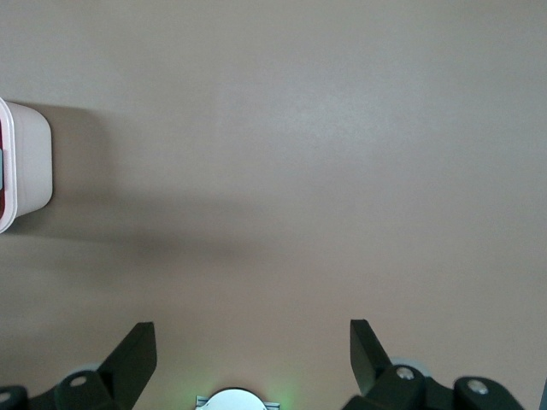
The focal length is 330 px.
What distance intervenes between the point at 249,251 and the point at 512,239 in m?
0.543

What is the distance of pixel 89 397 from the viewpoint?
0.096 m

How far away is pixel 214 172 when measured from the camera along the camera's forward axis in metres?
0.652

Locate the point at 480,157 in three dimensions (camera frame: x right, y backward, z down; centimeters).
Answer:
(40.7, -65.0, -9.7)

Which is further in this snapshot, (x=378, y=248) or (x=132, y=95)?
(x=378, y=248)

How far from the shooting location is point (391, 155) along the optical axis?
2.128ft

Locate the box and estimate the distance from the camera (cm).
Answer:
[26, 163], 54.2 cm

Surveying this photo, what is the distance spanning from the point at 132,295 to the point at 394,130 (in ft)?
2.071

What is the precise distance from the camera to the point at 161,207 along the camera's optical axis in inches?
26.08

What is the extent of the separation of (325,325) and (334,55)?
544 millimetres

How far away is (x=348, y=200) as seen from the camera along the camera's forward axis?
0.662 m

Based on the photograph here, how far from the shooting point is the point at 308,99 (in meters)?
0.630

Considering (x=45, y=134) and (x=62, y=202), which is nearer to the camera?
(x=45, y=134)

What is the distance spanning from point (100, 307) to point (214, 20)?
62.3 cm

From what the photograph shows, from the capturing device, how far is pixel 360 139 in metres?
0.643

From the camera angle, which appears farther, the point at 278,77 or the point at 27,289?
the point at 27,289

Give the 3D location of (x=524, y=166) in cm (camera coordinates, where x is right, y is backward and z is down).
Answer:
(49.7, -65.3, -8.0)

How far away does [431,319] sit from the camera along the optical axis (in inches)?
27.84
